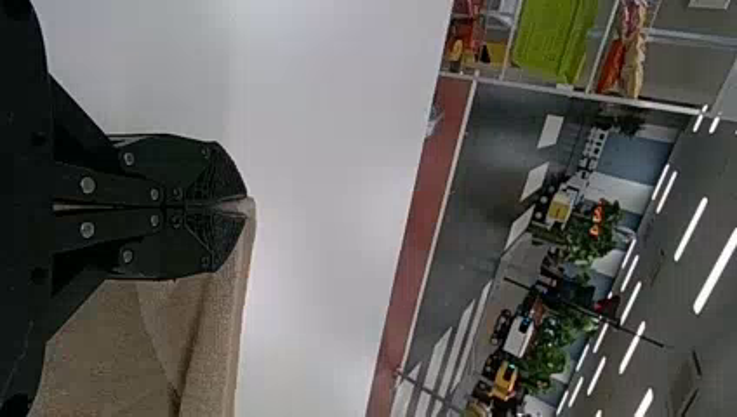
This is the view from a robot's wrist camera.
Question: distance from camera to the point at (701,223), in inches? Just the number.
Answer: 256.9

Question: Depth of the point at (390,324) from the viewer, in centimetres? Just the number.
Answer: 310.1

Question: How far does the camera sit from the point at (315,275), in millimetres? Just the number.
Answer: 477

